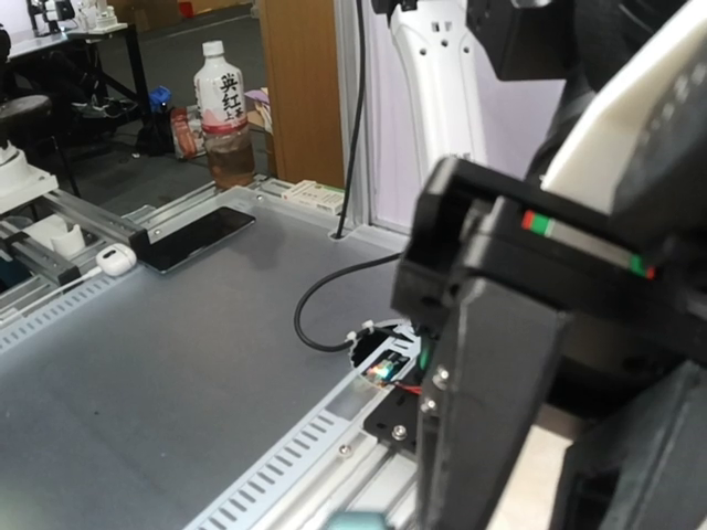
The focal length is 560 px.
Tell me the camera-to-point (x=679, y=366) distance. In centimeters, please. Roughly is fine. 10 centimeters
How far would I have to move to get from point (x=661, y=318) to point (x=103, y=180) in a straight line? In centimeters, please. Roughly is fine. 324 centimeters
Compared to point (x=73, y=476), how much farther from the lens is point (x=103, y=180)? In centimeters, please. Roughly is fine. 254 centimeters
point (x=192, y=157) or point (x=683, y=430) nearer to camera point (x=683, y=430)
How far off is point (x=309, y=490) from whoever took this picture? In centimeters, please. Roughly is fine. 42 centimeters
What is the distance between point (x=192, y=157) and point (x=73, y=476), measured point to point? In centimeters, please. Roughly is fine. 291 centimeters
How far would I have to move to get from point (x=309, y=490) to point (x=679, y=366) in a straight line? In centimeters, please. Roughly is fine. 37 centimeters
